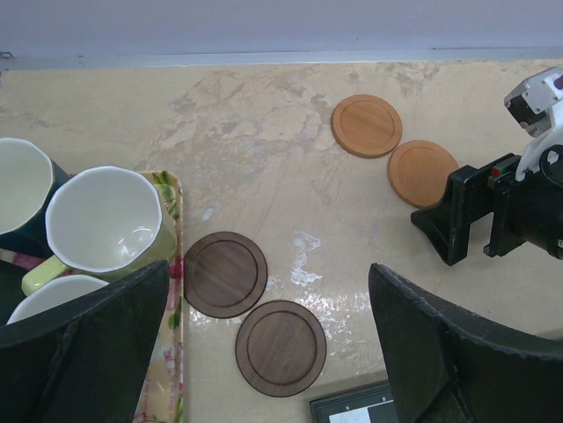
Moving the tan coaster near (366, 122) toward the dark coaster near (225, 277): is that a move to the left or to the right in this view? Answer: Left.
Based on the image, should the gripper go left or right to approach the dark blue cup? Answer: Left.
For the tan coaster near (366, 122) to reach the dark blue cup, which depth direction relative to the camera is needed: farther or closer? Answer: Closer.
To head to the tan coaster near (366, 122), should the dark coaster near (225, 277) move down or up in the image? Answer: Up.
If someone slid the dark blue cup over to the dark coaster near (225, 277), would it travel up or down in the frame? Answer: Down.
